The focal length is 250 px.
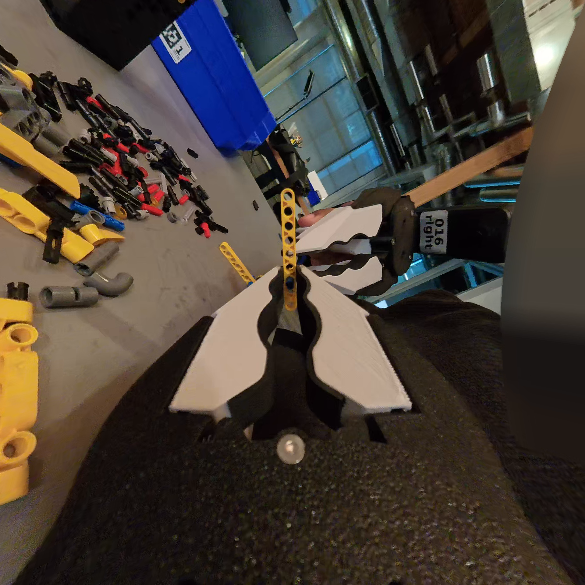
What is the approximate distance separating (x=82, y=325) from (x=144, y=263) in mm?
56

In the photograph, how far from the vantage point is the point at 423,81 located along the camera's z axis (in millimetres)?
3632

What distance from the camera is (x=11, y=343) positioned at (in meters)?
0.074

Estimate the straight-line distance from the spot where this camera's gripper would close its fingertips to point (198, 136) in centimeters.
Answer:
31.1

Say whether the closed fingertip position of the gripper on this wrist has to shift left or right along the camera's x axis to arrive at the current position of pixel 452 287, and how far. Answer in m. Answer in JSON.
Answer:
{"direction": "right", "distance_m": 3.050}

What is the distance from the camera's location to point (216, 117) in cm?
38.0

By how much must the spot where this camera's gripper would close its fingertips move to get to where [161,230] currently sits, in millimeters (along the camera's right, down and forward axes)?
(-94, -30, 24)

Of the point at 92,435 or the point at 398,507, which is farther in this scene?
the point at 92,435

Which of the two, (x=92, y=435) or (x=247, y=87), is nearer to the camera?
(x=92, y=435)

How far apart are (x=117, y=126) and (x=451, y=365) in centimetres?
32.6

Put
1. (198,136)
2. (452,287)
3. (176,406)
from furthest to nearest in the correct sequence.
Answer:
1. (452,287)
2. (198,136)
3. (176,406)

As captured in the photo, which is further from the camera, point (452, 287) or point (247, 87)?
point (452, 287)

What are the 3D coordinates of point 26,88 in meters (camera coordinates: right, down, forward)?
(-0.121, -0.093, 0.112)

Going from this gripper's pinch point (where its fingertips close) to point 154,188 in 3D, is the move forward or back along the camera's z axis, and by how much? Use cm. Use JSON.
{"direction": "forward", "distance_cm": 3.1}

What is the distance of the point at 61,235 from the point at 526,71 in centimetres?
298.3

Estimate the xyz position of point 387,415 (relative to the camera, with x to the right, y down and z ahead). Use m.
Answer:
(0.024, 0.031, 0.063)

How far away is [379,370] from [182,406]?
0.184 ft

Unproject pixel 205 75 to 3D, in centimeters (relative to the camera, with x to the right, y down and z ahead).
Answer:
(-12.5, -31.3, 35.4)

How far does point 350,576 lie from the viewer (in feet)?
0.122

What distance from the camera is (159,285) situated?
15.0 cm

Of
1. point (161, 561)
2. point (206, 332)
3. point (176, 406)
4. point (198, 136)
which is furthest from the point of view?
point (198, 136)

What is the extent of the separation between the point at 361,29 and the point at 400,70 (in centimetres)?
118.6

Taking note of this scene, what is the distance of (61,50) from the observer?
6.63 inches

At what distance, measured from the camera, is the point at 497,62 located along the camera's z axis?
2.114 meters

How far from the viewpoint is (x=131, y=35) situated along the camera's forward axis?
0.203 meters

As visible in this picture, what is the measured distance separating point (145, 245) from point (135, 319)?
54 mm

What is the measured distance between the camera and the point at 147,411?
6.3 cm
